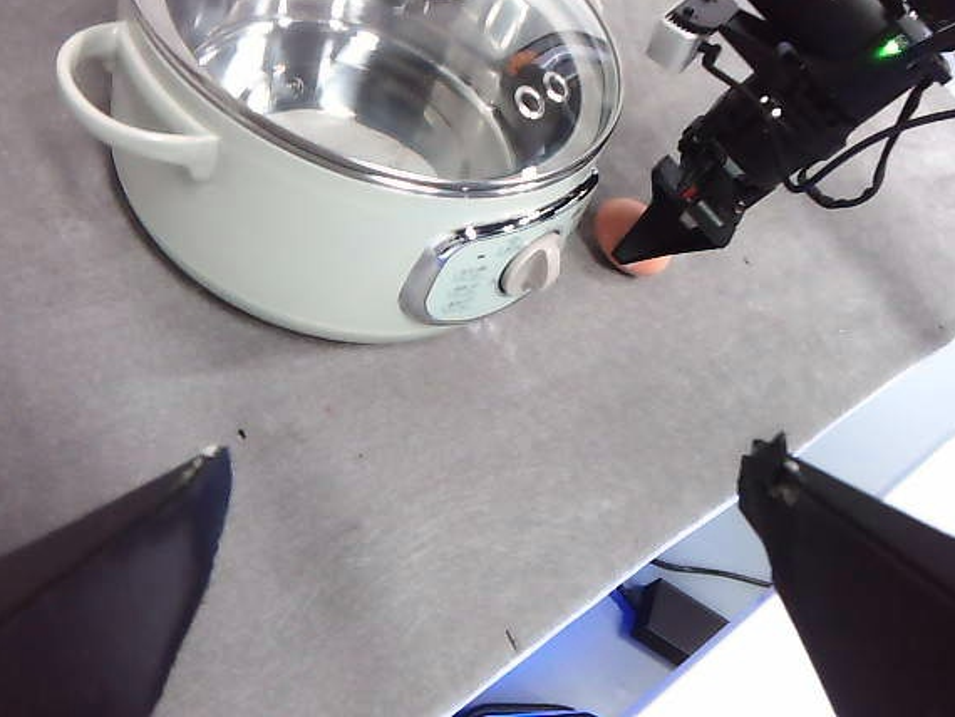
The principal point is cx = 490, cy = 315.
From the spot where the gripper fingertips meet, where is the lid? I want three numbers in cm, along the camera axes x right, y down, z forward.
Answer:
(-4.7, -18.8, 33.1)
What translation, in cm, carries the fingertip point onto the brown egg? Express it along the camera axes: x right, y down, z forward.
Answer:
(8.8, -9.5, 37.5)
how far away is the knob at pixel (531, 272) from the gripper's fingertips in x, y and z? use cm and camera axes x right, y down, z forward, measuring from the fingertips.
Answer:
(2.0, -4.8, 22.7)
